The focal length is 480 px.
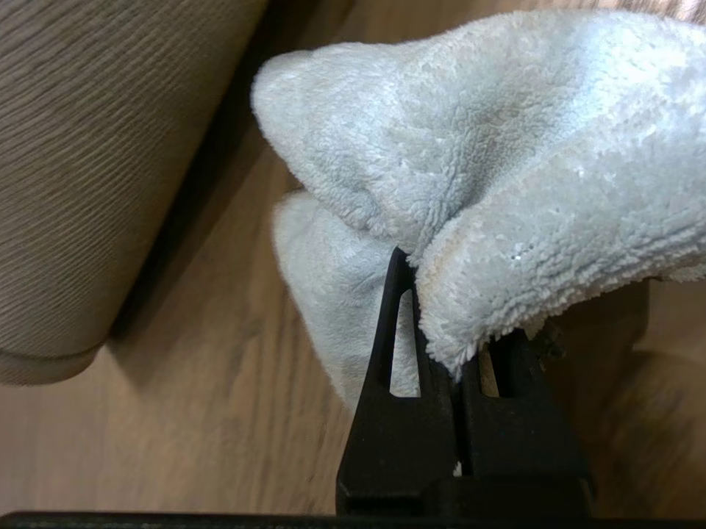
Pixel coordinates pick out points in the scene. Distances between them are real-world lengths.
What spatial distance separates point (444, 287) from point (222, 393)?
0.22m

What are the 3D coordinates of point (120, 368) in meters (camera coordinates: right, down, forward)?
(-0.164, 0.074, 0.351)

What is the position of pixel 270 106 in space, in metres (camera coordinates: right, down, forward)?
(-0.022, -0.043, 0.132)

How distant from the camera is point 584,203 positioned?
0.08 meters

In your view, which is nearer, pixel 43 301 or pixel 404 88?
pixel 404 88

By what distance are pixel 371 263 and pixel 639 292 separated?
7.7cm

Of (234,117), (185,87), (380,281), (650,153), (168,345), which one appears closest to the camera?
(650,153)

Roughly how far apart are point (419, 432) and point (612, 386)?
0.09m

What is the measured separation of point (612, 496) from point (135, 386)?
307 mm

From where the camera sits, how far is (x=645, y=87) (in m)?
0.08

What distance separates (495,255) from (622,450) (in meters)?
0.10

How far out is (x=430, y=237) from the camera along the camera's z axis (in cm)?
10.3

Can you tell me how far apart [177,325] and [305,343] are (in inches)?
4.33

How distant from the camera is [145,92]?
176mm

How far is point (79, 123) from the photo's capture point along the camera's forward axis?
0.580ft

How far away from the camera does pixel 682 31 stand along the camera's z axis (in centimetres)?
8.0

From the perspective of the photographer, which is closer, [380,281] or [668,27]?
[668,27]

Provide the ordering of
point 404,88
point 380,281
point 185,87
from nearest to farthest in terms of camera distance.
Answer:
1. point 404,88
2. point 380,281
3. point 185,87

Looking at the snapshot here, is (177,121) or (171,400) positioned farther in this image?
(171,400)

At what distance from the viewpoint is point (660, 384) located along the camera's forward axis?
12.6cm

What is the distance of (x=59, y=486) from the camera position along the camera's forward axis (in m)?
0.46

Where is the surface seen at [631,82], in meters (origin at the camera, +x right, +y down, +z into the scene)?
(0.051, -0.033, 0.081)

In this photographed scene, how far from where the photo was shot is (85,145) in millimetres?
185
